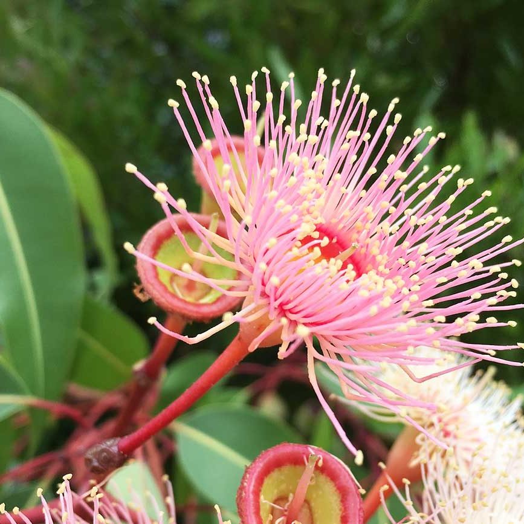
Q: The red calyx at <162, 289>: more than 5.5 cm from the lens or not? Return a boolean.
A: True
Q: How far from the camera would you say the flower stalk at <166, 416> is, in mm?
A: The flower stalk at <166, 416> sits about 121 mm away.
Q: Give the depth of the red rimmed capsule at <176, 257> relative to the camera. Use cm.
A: The camera is 13.6 cm from the red rimmed capsule at <176, 257>.
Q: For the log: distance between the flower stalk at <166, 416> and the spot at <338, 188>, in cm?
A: Straight line: 4.2 cm.
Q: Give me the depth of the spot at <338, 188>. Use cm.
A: 13.6 cm or so.
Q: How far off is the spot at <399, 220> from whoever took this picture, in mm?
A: 133 mm, roughly.
